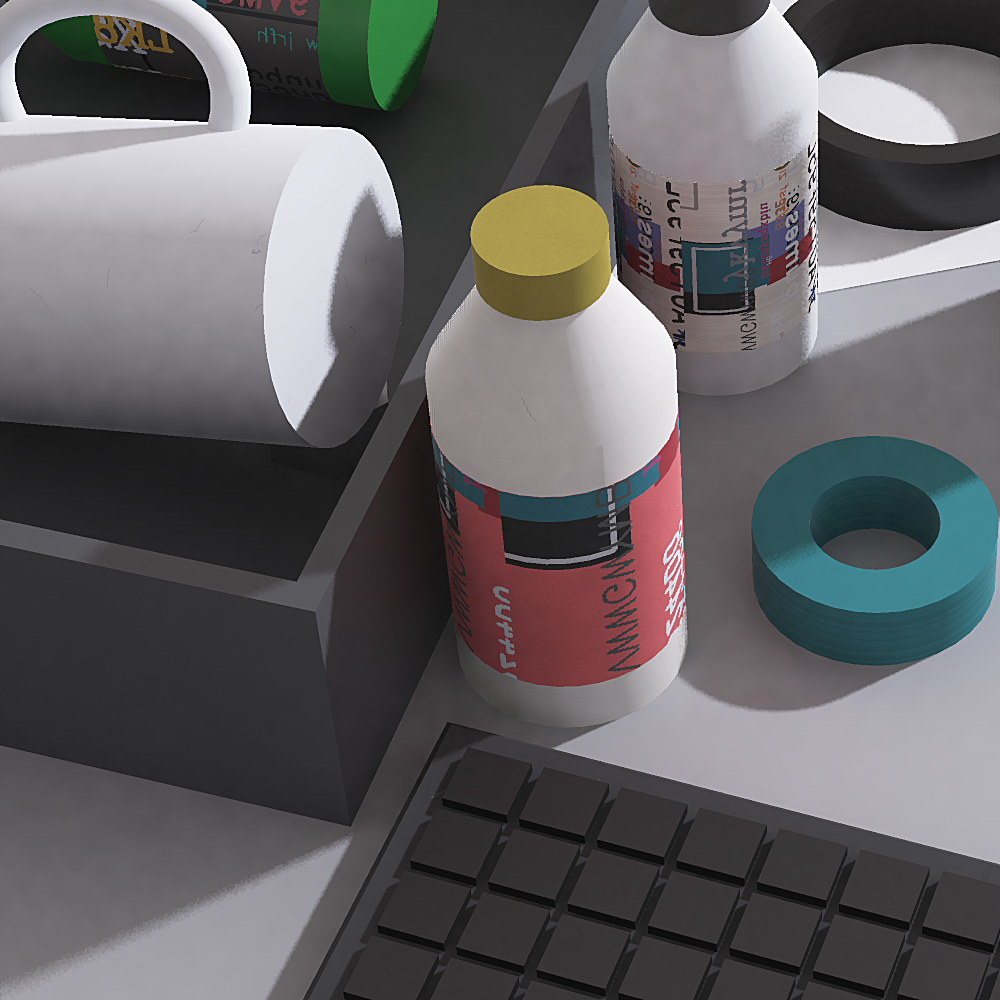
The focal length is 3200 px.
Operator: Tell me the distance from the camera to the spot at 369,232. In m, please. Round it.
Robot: 0.80 meters
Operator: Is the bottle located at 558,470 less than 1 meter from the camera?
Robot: Yes
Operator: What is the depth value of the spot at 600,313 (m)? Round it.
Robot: 0.70 meters
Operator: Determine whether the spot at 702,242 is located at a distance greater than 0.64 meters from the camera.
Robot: Yes
